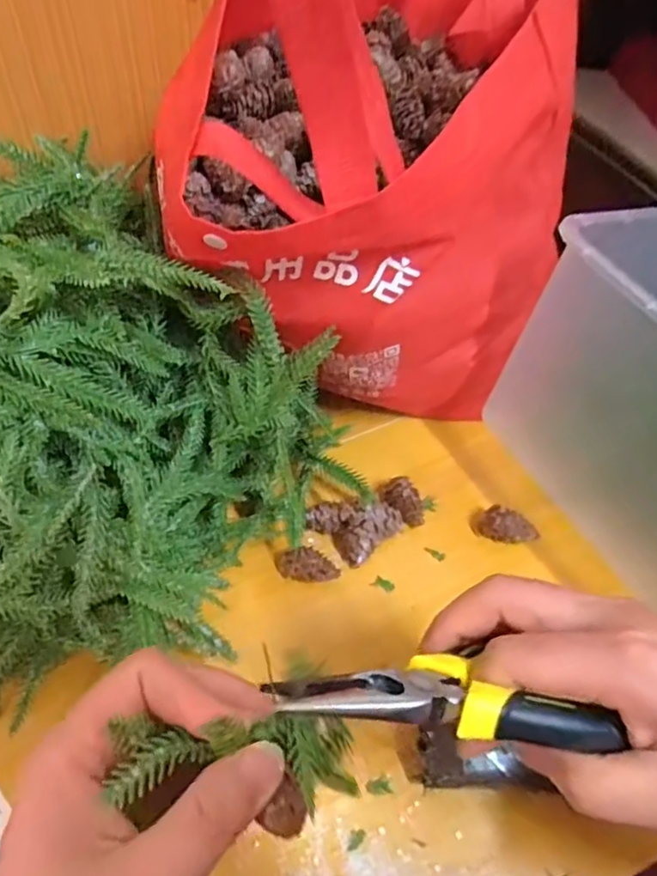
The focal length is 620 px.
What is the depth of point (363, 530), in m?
0.40
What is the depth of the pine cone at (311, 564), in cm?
40.4
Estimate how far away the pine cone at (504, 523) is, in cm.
41.9
